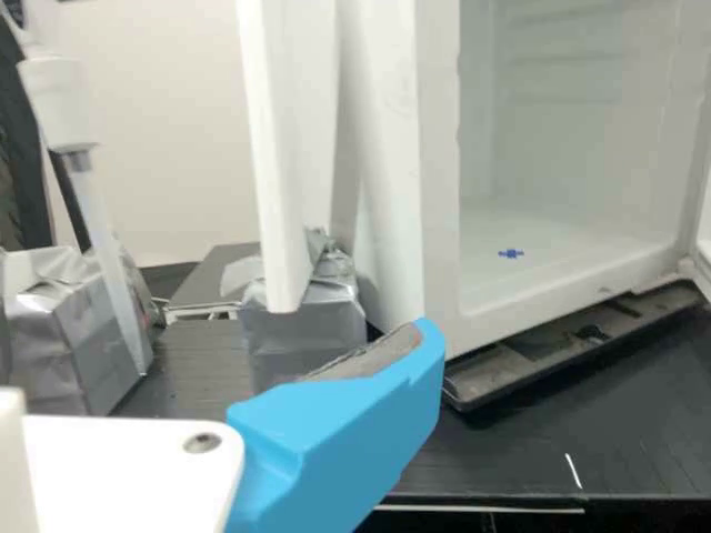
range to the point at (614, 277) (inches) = 18.0
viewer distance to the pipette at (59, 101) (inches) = 12.5
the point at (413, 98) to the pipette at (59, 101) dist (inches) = 9.0
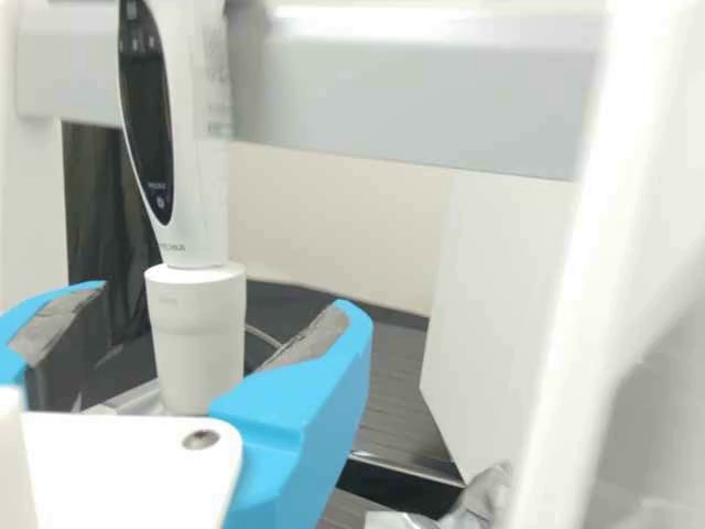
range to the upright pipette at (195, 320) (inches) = 6.9
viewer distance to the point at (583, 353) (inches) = 5.9
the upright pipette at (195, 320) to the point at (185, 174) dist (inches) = 2.1
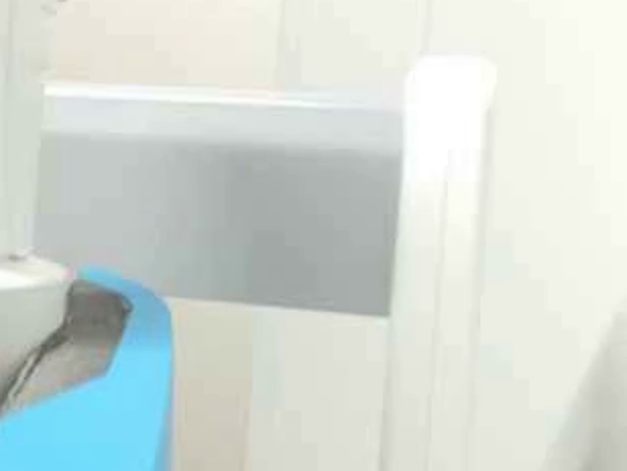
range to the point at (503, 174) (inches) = 11.6
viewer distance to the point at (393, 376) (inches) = 8.0
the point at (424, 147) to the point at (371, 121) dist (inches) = 0.6
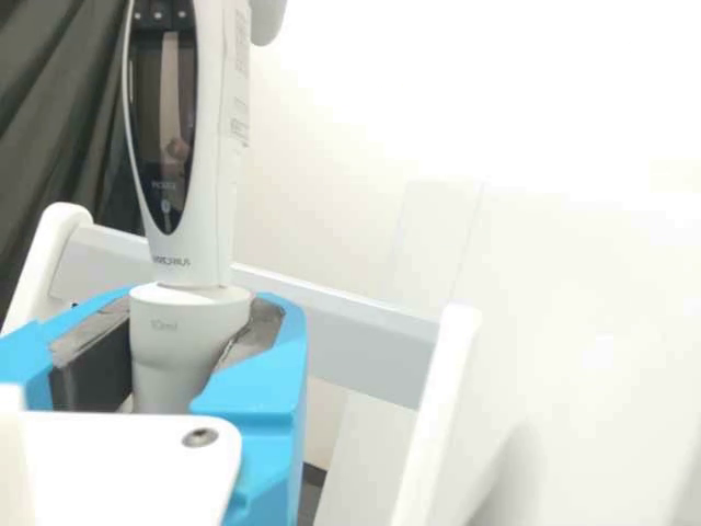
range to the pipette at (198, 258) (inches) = 4.2
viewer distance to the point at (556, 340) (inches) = 11.1
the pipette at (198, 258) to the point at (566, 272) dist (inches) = 9.4
